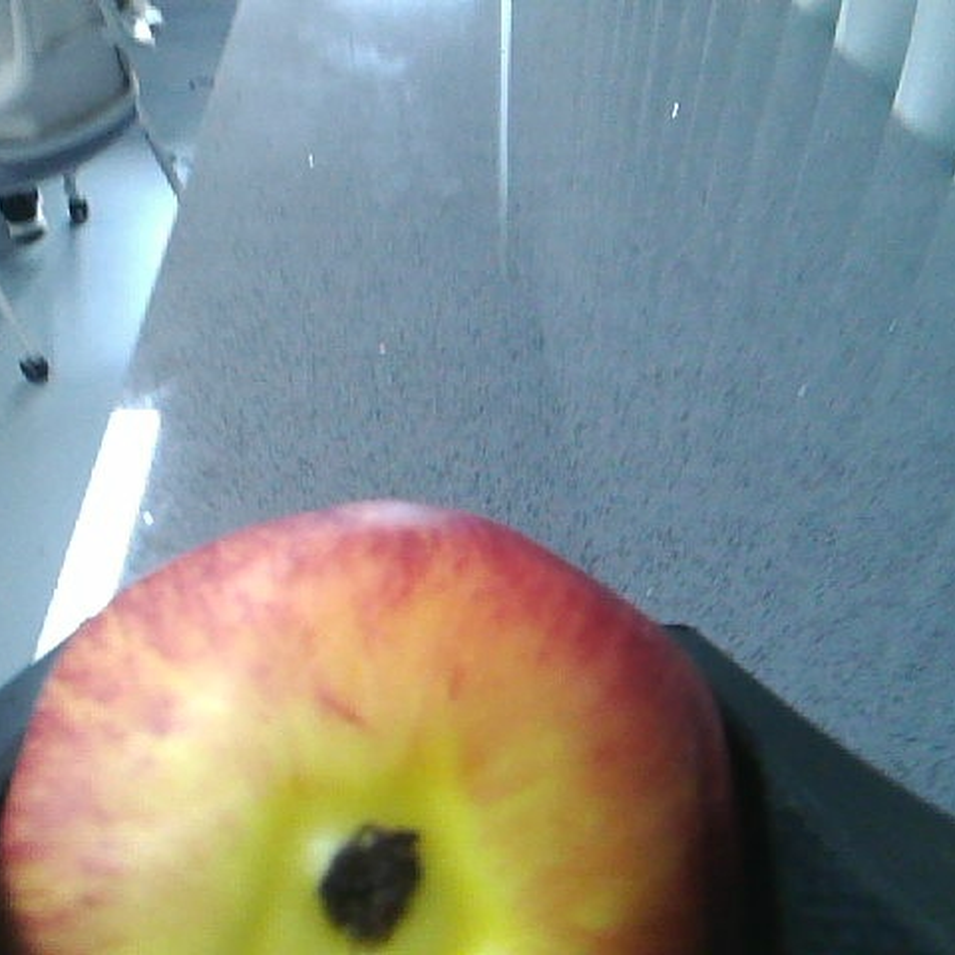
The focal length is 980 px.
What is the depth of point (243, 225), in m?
0.844
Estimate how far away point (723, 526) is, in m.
0.548
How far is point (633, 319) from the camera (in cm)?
70.1
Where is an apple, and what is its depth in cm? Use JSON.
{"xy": [369, 727], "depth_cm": 7.9}
